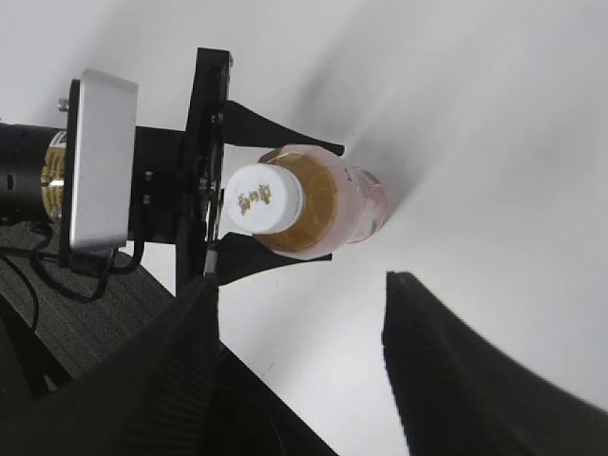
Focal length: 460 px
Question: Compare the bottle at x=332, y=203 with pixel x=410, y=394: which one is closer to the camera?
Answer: pixel x=410, y=394

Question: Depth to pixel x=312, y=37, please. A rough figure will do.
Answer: roughly 42 cm

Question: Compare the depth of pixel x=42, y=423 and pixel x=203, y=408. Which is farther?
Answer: pixel x=203, y=408

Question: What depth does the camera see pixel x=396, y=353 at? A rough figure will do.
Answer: roughly 11 cm

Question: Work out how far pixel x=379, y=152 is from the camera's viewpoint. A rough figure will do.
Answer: roughly 39 cm

